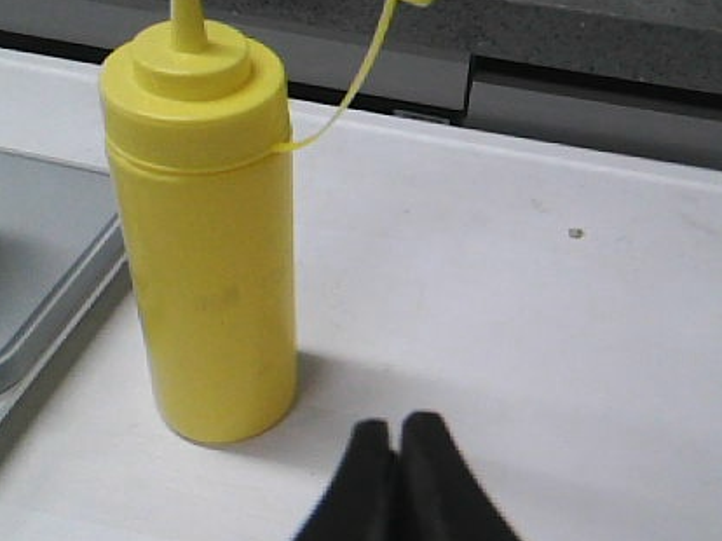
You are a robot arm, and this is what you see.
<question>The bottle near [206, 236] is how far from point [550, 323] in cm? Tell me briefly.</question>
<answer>Best guess: 21.4 cm.</answer>
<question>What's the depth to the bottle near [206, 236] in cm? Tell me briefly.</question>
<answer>About 28.0 cm.</answer>
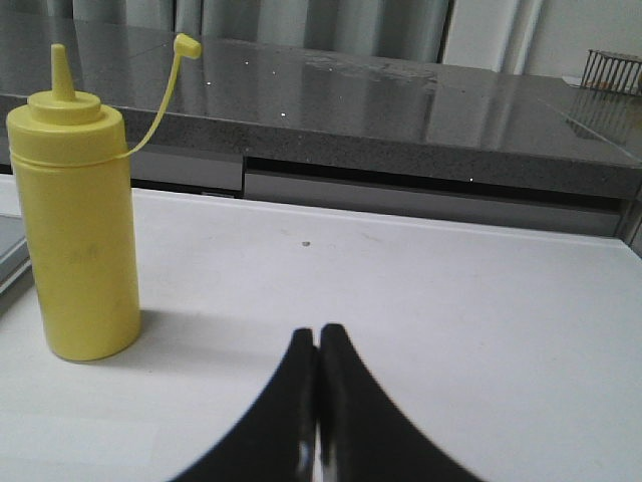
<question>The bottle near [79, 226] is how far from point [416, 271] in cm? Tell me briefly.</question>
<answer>Best guess: 31.4 cm.</answer>
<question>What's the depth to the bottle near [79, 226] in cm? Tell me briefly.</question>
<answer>About 27.6 cm.</answer>
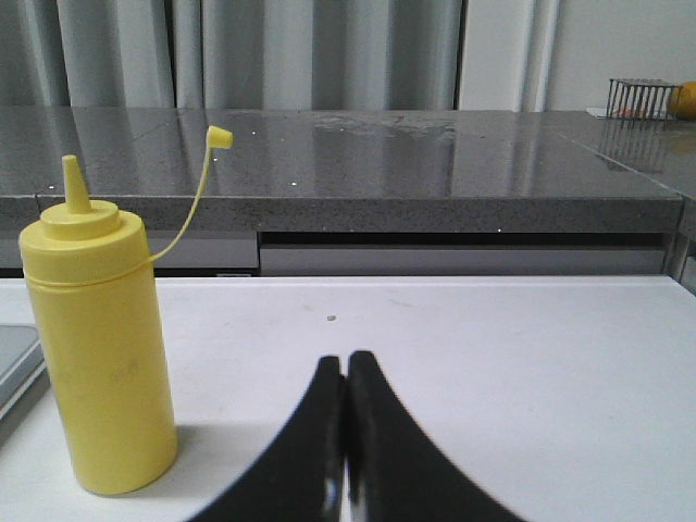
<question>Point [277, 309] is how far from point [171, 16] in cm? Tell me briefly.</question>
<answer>Best guess: 80.9 cm.</answer>
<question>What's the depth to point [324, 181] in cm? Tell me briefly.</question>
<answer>About 62.2 cm.</answer>
